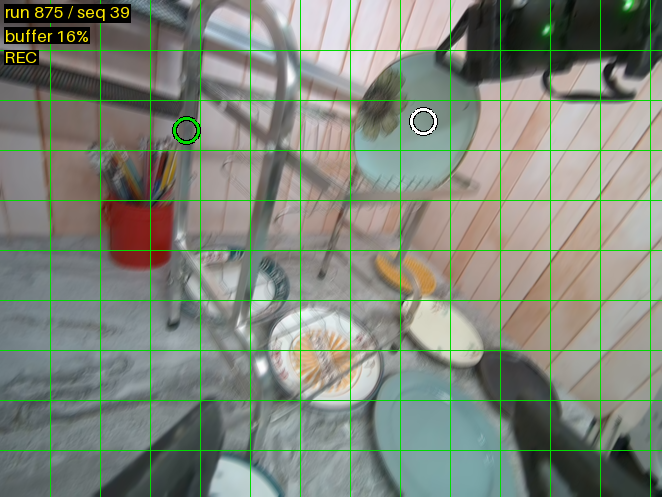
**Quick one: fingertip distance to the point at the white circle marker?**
about 430mm

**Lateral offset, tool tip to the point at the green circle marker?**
left by 193mm

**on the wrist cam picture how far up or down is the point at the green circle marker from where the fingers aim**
up by 46mm

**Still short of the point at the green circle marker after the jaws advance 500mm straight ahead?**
no

